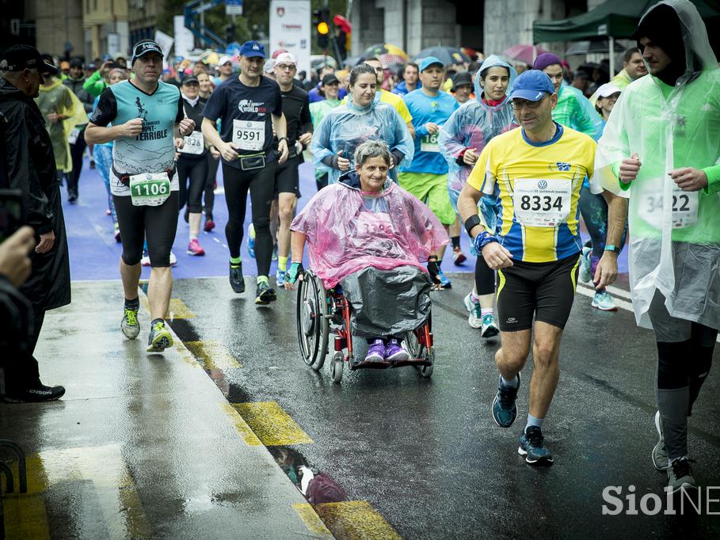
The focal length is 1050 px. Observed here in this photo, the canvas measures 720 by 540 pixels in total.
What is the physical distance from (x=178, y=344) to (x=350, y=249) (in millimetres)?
1652

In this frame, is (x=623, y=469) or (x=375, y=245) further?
(x=375, y=245)

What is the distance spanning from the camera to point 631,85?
4.96m

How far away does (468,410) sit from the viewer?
20.3 ft

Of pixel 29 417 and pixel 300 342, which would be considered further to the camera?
pixel 300 342

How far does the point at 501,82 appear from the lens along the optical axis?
8.16 m

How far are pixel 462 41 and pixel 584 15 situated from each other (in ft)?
66.0

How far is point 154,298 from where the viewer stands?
7.57 m

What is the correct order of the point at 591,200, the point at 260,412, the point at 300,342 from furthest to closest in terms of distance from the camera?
the point at 591,200, the point at 300,342, the point at 260,412

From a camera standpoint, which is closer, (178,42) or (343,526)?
(343,526)

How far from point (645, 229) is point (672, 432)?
37.3 inches

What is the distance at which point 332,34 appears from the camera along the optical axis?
135ft

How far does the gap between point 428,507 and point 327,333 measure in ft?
7.66

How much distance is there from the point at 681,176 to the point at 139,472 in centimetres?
286

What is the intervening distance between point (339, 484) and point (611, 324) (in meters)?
4.31

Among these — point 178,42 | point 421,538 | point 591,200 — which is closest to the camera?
point 421,538

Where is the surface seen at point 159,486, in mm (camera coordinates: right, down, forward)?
(-923, 998, 4845)

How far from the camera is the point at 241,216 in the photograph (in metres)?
9.77

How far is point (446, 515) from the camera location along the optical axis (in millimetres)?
4535

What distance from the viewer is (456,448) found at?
547 centimetres

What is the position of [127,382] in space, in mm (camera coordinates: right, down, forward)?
(-1488, 716, 6723)

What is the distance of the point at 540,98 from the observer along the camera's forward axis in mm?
5118

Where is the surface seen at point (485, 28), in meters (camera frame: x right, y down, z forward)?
(3.75, -7.23, 31.41)
